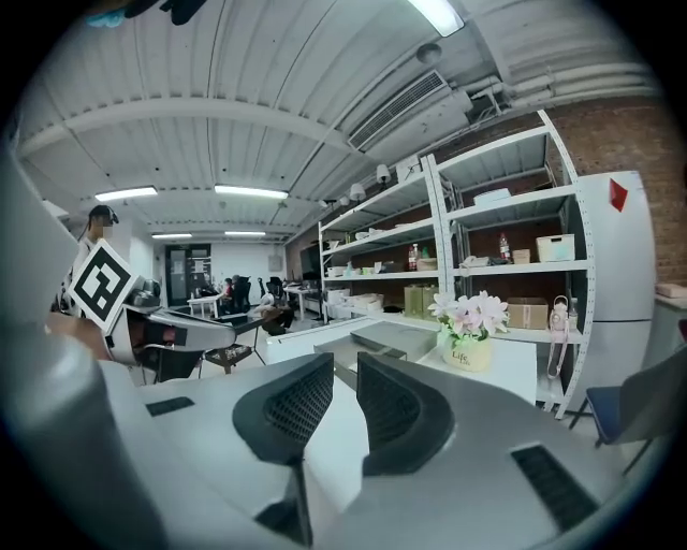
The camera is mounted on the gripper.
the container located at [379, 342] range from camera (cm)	46
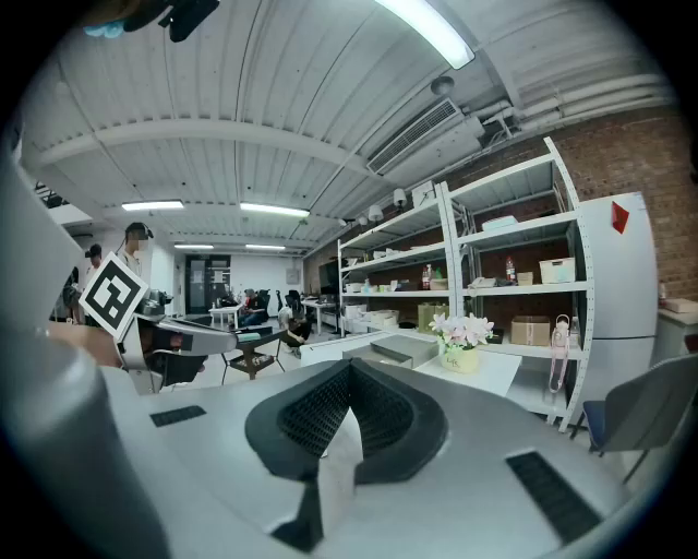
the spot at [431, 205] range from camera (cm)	141
